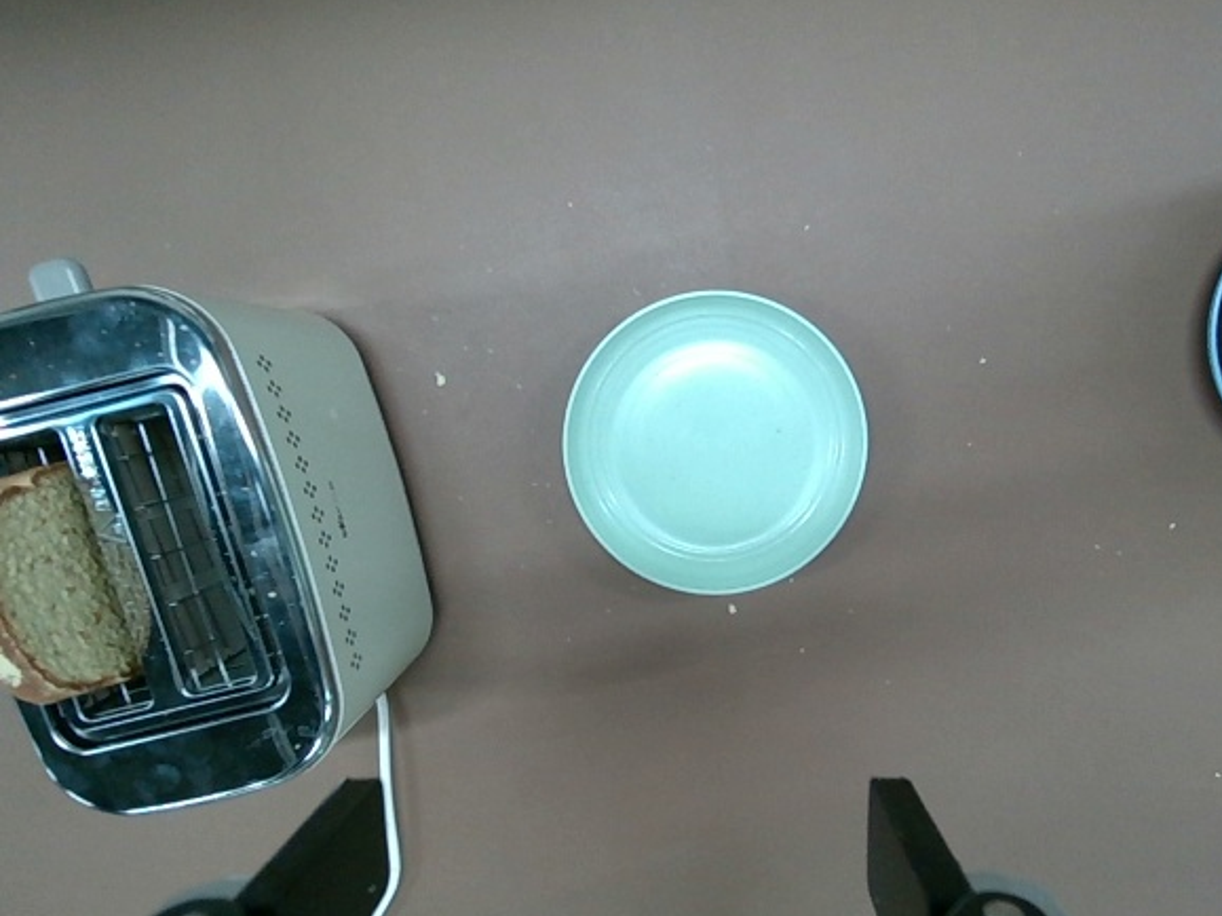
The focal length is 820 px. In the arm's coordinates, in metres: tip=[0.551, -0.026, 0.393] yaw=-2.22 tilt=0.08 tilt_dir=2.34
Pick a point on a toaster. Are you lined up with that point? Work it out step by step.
Toaster: at (218, 425)
Where the gripper would land: (673, 483)
Gap right in the picture ≈ -0.202 m
Gap up in the picture ≈ 0.060 m
Picture right, in the arm's axes = (cos(yaw), sin(yaw)) = (cos(-2.22), sin(-2.22)) = (-0.605, -0.797)
Picture up, in the arm's axes = (-sin(yaw), cos(yaw)) = (0.797, -0.605)
Move = gap right × picture right + gap up × picture up = -0.202 × (-0.605, -0.797) + 0.060 × (0.797, -0.605) = (0.170, 0.125) m
Target = tip + move = (0.551, -0.026) + (0.170, 0.125) = (0.721, 0.099) m
Length of the move = √(0.170² + 0.125²) = 0.211 m
Lined up (within 0.02 m)? 0.211 ≥ 0.02, so no
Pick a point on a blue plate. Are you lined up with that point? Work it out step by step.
Blue plate: at (714, 429)
Where the gripper would land: (673, 483)
Gap right in the picture ≈ 0.028 m
Gap up in the picture ≈ 0.036 m
Picture right, in the arm's axes = (cos(yaw), sin(yaw)) = (cos(-2.22), sin(-2.22)) = (-0.605, -0.797)
Picture up, in the arm's axes = (-sin(yaw), cos(yaw)) = (0.797, -0.605)
Move = gap right × picture right + gap up × picture up = 0.028 × (-0.605, -0.797) + 0.036 × (0.797, -0.605) = (0.012, -0.044) m
Target = tip + move = (0.551, -0.026) + (0.012, -0.044) = (0.563, -0.070) m
Length of the move = √(0.012² + (-0.044)²) = 0.046 m
Lined up (within 0.02 m)? 0.046 ≥ 0.02, so no
